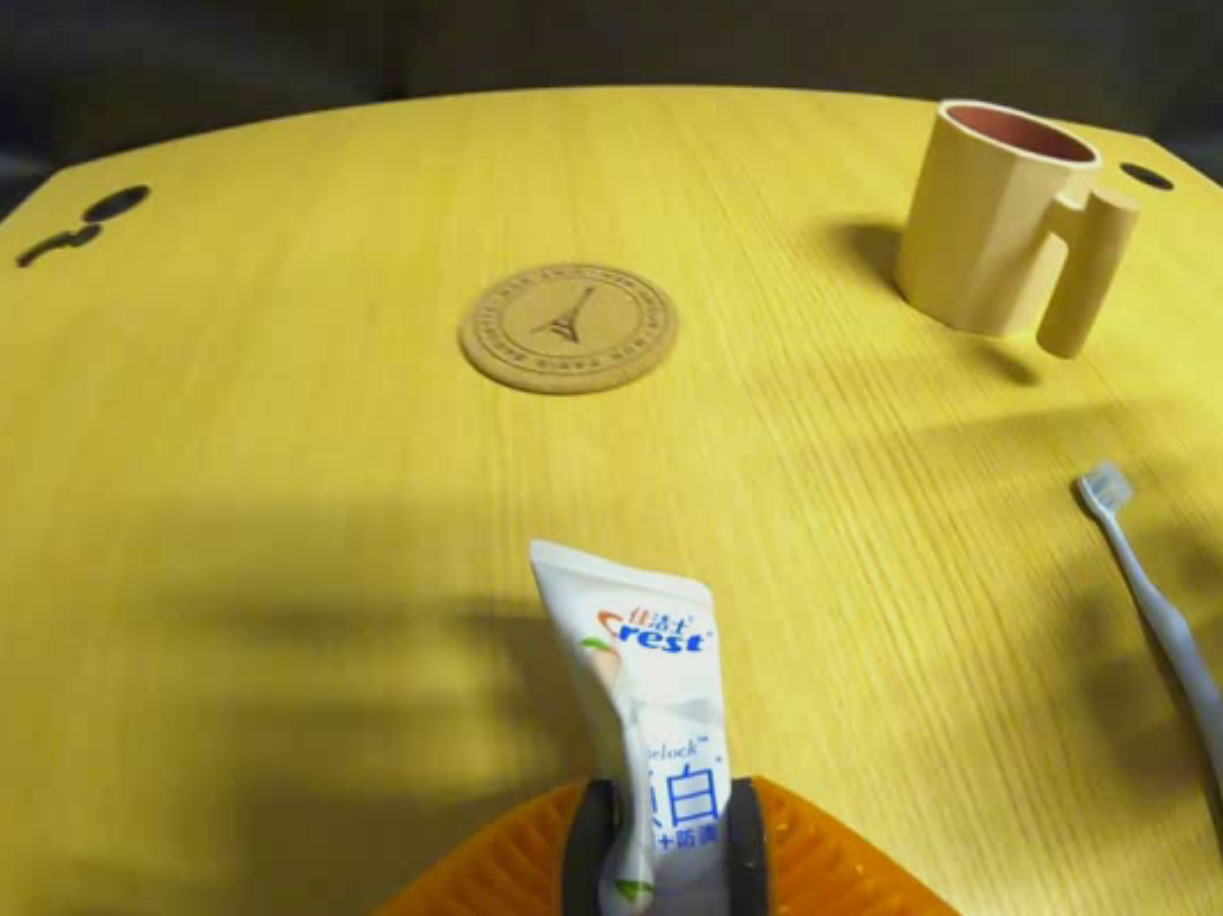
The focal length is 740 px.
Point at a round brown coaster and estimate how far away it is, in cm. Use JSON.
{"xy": [571, 324], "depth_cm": 28.8}
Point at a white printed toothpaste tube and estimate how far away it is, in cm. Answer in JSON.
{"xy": [633, 619], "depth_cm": 13.8}
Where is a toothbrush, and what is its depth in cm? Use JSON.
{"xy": [1104, 485], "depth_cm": 24.9}
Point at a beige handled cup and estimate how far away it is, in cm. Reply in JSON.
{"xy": [1011, 243], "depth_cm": 27.3}
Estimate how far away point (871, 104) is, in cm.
52.0
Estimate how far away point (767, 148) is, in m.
0.43
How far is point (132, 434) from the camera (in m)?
0.23
